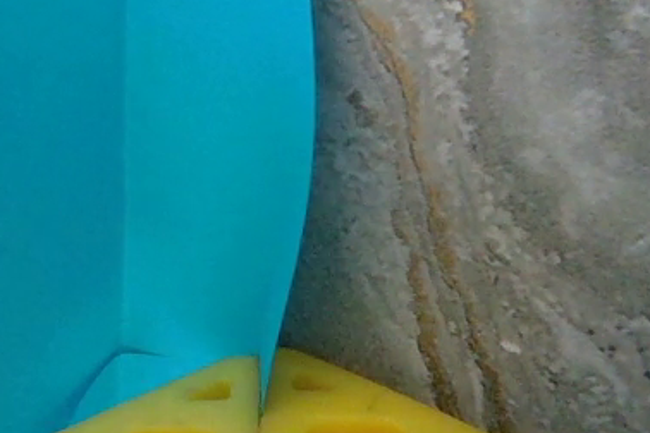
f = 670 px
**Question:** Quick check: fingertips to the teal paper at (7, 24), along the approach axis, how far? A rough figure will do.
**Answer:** 9 mm

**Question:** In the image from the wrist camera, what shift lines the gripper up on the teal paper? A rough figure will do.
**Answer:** Left: 31 mm, then up: 49 mm

